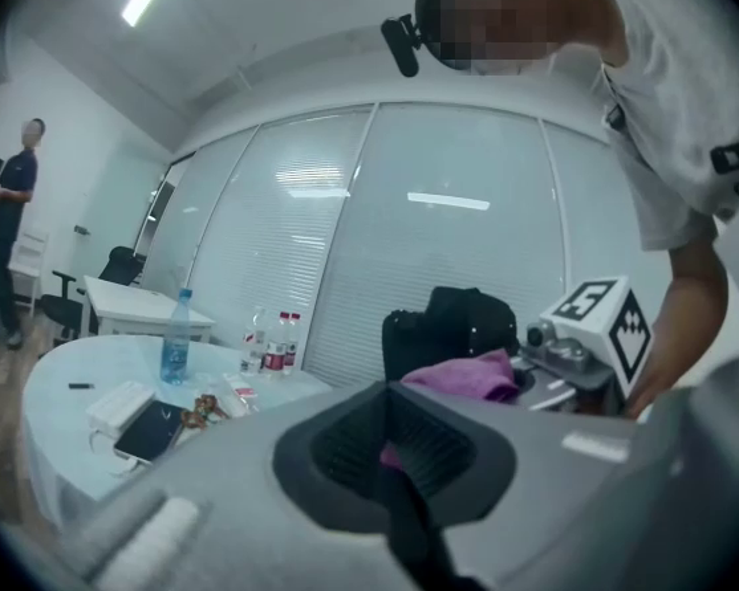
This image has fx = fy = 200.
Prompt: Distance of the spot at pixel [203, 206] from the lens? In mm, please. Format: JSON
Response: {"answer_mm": 1369}

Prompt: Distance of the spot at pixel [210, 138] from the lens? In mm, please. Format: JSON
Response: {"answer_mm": 1626}

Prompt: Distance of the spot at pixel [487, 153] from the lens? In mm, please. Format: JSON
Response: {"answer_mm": 866}

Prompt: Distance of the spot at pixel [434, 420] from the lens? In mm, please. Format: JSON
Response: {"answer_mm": 73}

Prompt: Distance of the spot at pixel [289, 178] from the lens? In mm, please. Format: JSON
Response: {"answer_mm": 1150}

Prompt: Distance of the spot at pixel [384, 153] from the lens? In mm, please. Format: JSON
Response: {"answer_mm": 1010}

